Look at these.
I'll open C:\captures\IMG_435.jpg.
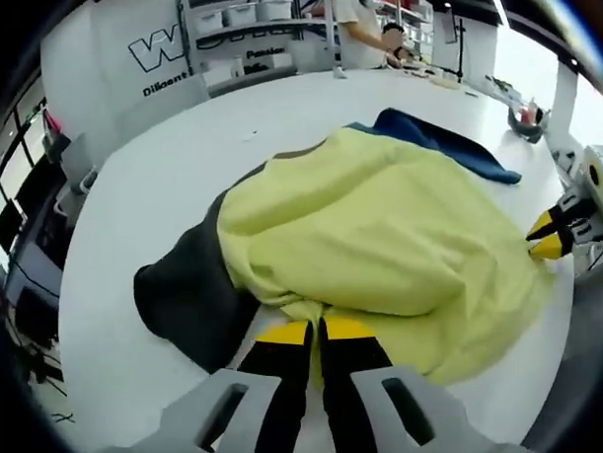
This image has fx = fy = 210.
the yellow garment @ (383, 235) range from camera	15.2 cm
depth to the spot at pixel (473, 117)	42.4 cm
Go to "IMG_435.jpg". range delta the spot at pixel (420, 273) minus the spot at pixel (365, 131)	-16.5 cm
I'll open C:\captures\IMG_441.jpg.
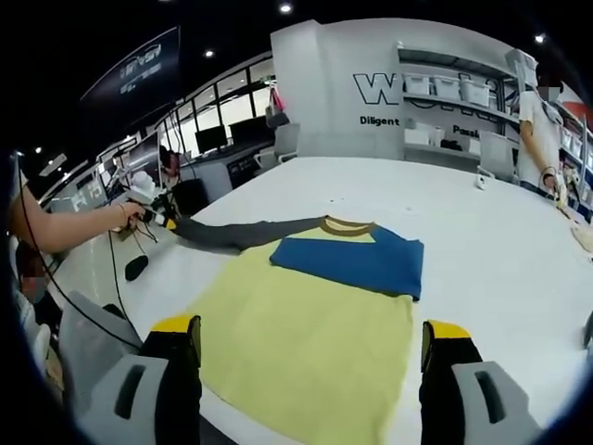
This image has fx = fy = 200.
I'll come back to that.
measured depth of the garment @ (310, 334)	24.1 cm
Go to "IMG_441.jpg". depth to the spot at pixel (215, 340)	23.8 cm
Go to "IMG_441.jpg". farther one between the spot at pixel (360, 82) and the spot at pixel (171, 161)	The spot at pixel (171, 161)
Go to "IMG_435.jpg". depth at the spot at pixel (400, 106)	43.5 cm
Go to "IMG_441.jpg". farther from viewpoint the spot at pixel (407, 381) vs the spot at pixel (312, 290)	The spot at pixel (312, 290)
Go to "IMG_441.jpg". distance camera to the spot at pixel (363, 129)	231.0 cm
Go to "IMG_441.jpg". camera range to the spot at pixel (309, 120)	231.3 cm
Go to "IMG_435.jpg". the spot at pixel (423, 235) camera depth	15.4 cm
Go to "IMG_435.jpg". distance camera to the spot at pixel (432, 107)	45.4 cm
